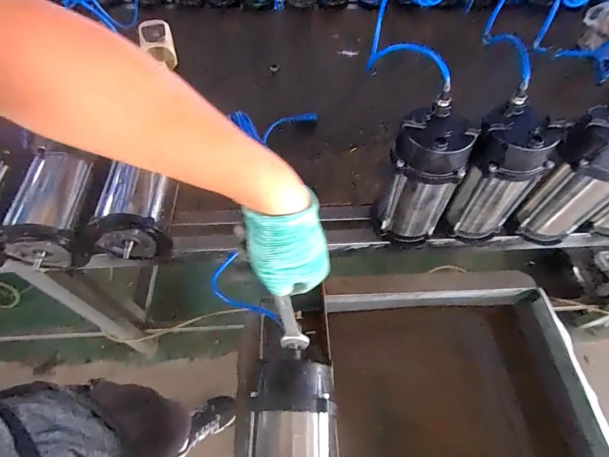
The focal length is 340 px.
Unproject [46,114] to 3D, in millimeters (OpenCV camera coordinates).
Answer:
(-180, -79, 235)

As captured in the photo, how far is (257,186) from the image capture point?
0.855 ft

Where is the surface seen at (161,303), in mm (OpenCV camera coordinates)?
(-583, 306, 1369)

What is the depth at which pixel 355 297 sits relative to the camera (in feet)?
2.161

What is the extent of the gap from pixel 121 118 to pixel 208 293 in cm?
122.6

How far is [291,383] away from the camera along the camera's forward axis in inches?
18.06

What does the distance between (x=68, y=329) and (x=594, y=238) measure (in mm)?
1567

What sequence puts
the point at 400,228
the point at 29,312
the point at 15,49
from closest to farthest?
the point at 15,49, the point at 400,228, the point at 29,312

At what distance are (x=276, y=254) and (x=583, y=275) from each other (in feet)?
5.313

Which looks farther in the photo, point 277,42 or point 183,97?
point 277,42

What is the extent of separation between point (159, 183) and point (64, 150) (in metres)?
0.219

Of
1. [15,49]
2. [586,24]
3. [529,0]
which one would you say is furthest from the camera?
[529,0]

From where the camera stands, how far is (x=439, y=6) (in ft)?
4.131

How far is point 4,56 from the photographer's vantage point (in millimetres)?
214

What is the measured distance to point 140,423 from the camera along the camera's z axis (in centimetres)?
51.9

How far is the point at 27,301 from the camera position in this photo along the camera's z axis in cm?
140.4

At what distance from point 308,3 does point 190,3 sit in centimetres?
43.0

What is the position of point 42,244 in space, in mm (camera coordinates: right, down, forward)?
(-447, 27, 573)

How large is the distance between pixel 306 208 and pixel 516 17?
4.756 feet

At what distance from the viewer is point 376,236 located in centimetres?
71.4

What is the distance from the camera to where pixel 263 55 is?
55.34 inches

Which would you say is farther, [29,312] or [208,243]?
[29,312]

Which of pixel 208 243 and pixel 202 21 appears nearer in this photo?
pixel 208 243
